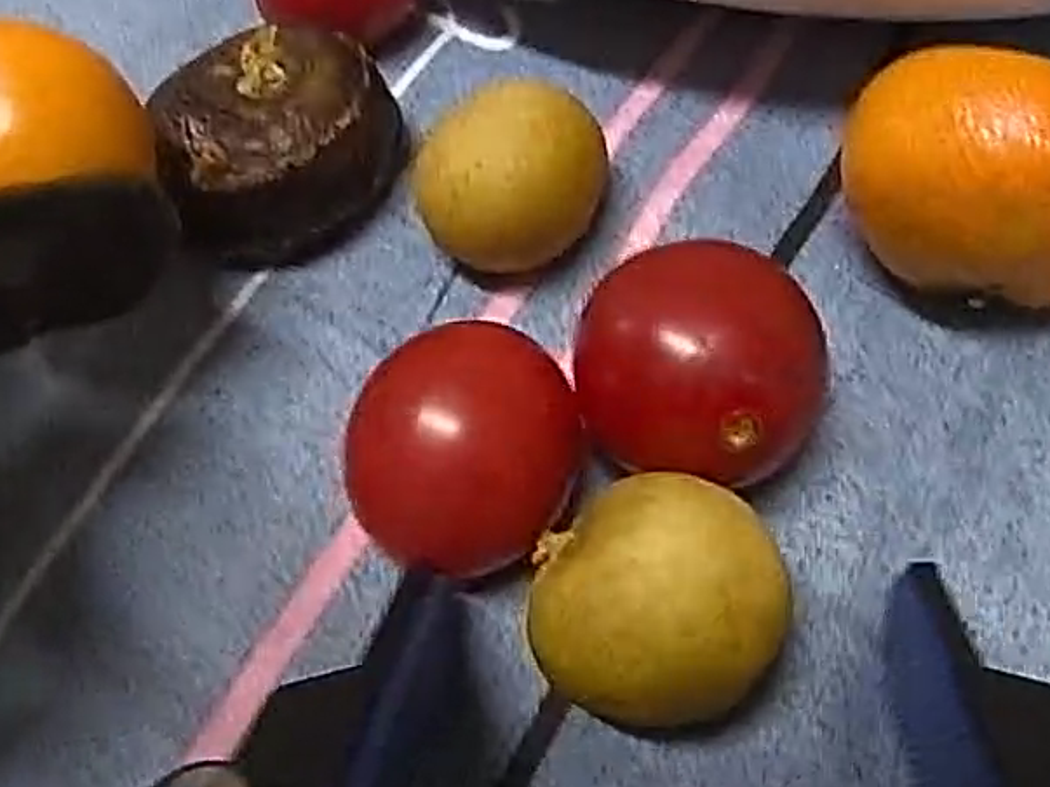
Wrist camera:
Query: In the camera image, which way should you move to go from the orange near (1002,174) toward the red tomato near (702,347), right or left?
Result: left
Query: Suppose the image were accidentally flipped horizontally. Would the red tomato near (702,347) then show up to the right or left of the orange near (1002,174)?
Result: right
